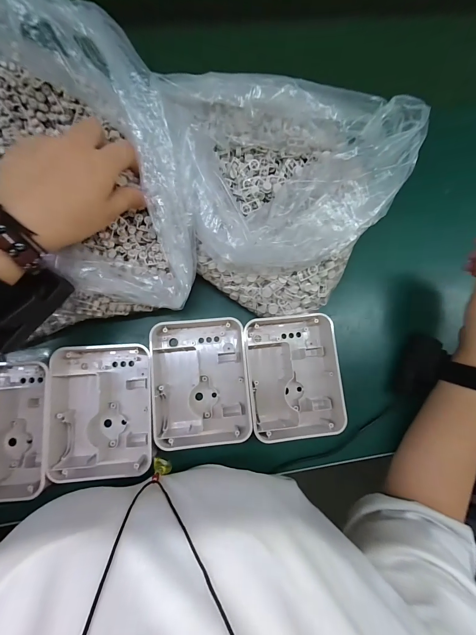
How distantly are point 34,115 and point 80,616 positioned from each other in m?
0.391

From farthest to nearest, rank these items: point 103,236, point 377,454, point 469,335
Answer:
point 377,454 → point 469,335 → point 103,236

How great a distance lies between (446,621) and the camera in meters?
0.191

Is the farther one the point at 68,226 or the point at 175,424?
the point at 175,424

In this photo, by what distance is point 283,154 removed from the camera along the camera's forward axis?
337mm

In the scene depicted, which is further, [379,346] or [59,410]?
[379,346]

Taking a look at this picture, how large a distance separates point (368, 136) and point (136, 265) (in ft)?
0.910

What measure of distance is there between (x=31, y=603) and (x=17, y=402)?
0.220 m

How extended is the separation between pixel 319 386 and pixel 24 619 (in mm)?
292

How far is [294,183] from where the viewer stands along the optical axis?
0.326 metres

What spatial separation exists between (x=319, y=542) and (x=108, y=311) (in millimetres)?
274

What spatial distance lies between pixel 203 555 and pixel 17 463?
0.772 feet

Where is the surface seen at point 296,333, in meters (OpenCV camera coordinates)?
(0.071, 0.019, 0.349)

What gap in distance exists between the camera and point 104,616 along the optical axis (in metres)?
0.143

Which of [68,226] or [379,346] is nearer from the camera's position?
[68,226]

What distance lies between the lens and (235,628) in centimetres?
14.6

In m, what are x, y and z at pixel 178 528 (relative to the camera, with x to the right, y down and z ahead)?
(-0.039, 0.139, 0.191)

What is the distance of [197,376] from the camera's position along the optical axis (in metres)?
0.335

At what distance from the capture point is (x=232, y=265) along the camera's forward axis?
0.946 ft

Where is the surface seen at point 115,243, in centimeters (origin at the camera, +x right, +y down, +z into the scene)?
(-11.9, -7.2, 28.2)

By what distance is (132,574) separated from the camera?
16.2 centimetres

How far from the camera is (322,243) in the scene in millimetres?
296

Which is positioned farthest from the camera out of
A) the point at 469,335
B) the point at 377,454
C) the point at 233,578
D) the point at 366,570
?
the point at 377,454
